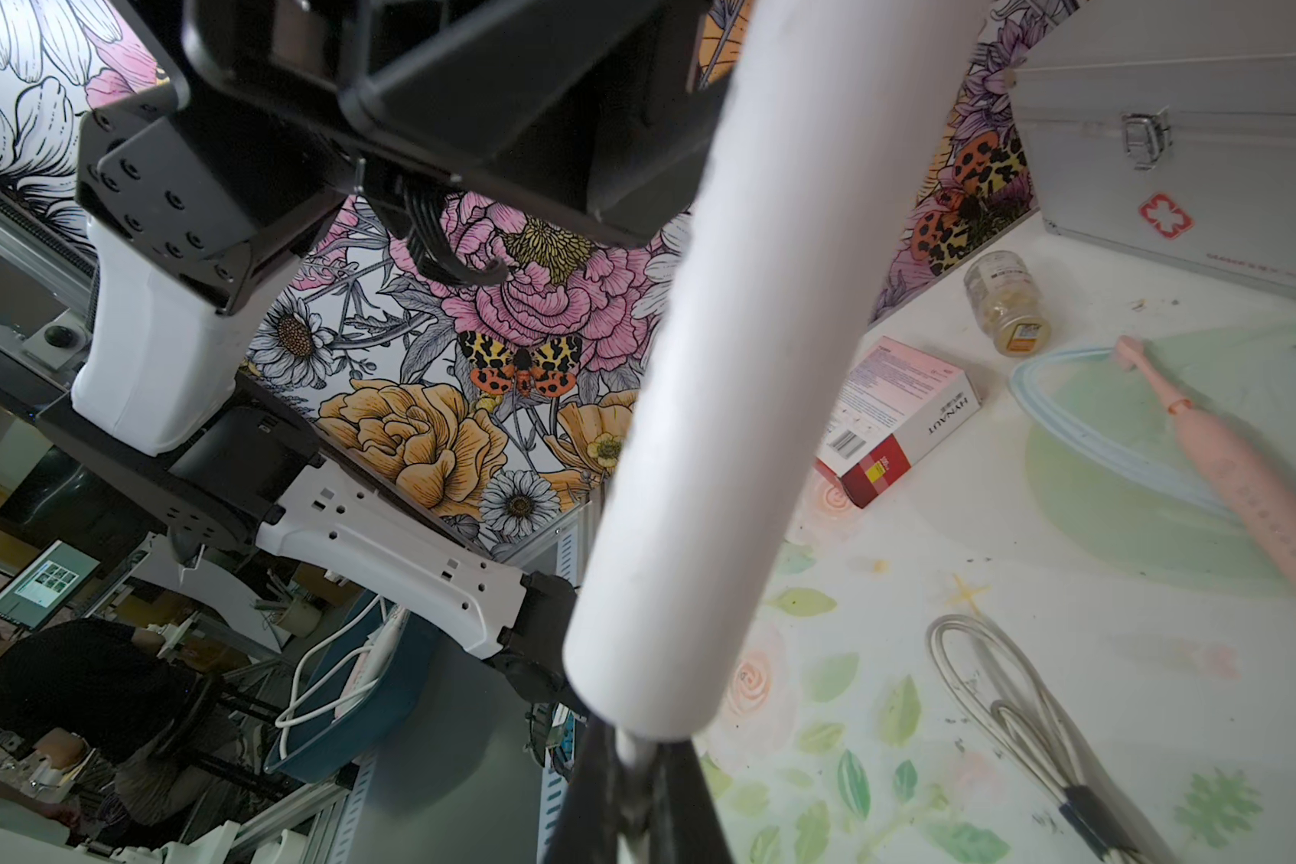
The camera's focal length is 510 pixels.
Q: I'm trying to figure out if the metal first-aid case or the small jar is closer to the camera. Which?
A: The metal first-aid case, by the look of it.
Q: Need the small jar's length.
A: Roughly 0.096 m.
